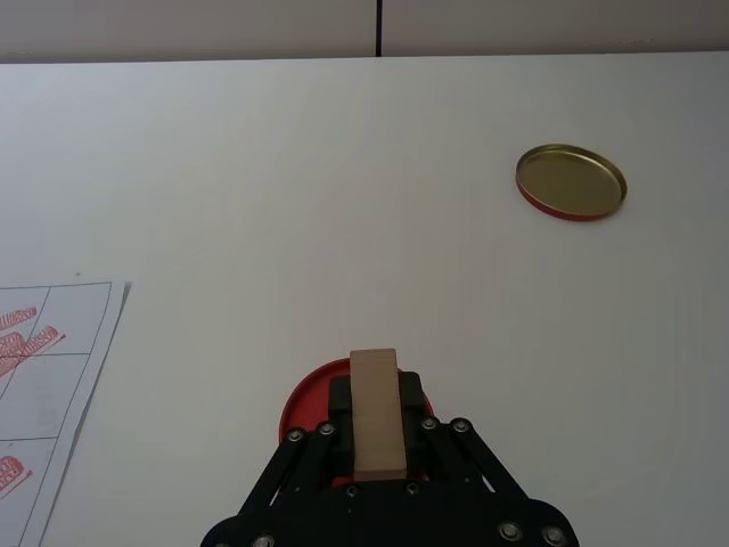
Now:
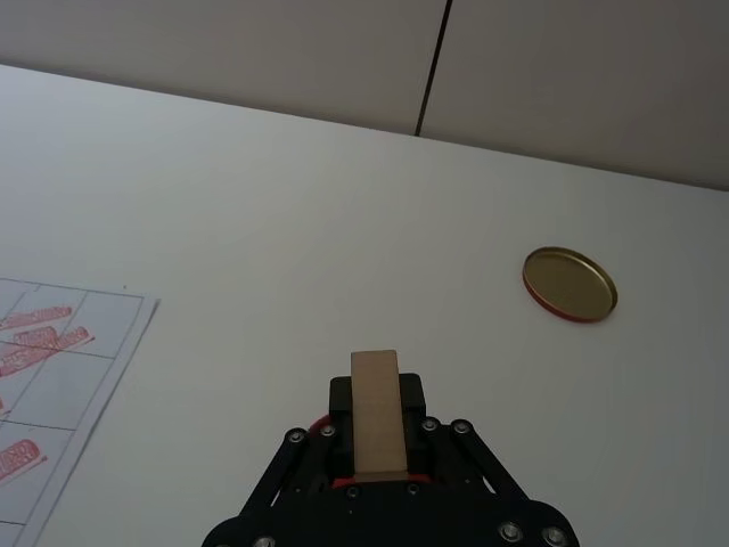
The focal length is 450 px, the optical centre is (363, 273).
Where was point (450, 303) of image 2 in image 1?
[443, 227]
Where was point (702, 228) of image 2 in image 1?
[709, 96]
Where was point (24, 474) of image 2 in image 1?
[11, 492]
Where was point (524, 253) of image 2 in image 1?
[515, 157]
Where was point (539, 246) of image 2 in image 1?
[531, 147]
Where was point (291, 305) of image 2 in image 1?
[269, 262]
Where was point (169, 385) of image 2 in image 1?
[151, 370]
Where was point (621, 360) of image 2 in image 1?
[640, 253]
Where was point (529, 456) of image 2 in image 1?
[554, 372]
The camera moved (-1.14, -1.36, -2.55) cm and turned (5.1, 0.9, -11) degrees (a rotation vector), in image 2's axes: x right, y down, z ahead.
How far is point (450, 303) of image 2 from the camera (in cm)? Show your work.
Match in image 1: (443, 227)
Lens distortion: small
Without the rotation = (443, 227) rotated by (-5.1, -0.9, 11) degrees = (439, 282)
Parallax in y = 282 - 303 = -21 px
Pixels from centre = 282 - 273 = 9 px
Depth = (focal length · move down - pixels from centre · move ahead) / parallax = (450 · (-1.36) - 9 · (-2.55)) / (-21) = (-612 - (-22.95)) / (-21) = -589.05 / (-21) = 28.0 cm
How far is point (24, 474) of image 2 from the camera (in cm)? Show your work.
Match in image 1: (11, 492)
Lens distortion: small
Without the rotation = (11, 492) rotated by (-5.1, -0.9, 11) degrees = (-57, 469)
Parallax in x = -57 - 24 = -81 px
Pixels from centre = -57 - 363 = -420 px
Depth = (focal length · move right - pixels from centre · move ahead) / parallax = (450 · (-1.14) - (-420) · (-2.55)) / (-81) = (-513 - 1071) / (-81) = -1584 / (-81) = 19.6 cm
